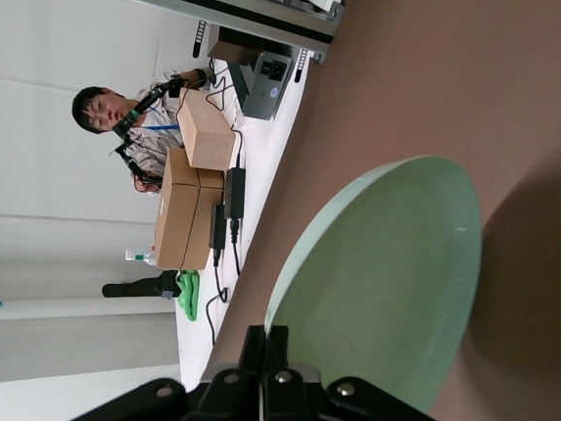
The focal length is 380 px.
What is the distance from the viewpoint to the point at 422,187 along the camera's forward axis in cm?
18.8

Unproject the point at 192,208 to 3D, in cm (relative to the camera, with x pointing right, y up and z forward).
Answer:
(-21.1, 0.6, 91.5)

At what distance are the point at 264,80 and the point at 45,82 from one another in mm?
1673

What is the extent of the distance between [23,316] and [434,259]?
273.6cm

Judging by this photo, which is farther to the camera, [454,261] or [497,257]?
[497,257]

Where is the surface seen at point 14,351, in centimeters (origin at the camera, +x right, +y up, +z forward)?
(-150.1, -79.8, 217.3)

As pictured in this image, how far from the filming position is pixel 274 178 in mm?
627

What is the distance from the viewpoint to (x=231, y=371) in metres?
0.12

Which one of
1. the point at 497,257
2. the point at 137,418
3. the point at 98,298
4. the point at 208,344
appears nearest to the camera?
the point at 137,418

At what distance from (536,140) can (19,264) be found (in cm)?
273.7

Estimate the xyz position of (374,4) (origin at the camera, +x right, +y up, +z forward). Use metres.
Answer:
(0.101, 0.221, 0.399)

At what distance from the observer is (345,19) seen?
452 mm

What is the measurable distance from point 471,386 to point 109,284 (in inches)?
103.47

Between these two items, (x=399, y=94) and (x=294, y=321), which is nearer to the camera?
(x=294, y=321)

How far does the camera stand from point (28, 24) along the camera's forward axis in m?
1.66

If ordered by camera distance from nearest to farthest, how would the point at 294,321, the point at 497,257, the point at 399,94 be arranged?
the point at 294,321, the point at 497,257, the point at 399,94

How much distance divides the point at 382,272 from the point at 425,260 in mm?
33

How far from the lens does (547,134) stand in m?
0.22

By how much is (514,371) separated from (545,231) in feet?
0.29

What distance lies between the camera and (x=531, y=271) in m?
0.23

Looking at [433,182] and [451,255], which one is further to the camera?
[451,255]

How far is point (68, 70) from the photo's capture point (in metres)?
1.81

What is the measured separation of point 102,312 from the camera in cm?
249.7
